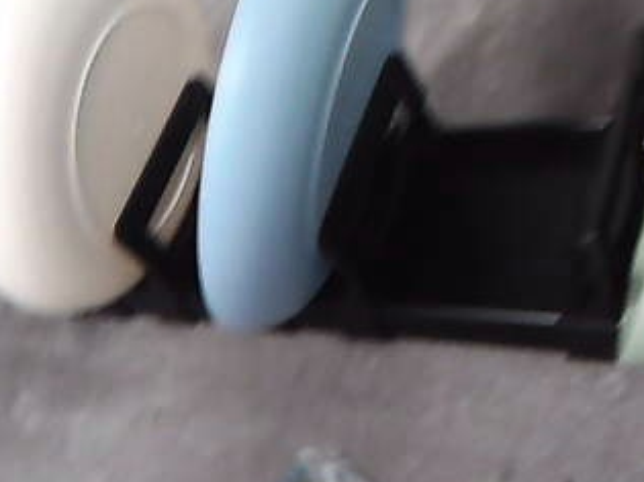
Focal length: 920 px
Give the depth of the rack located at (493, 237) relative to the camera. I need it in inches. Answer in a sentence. The rack located at (493, 237) is at a depth of 16.8 in.
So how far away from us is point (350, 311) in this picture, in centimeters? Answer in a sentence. The depth of point (350, 311) is 41.7 cm.
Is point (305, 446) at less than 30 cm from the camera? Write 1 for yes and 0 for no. 0
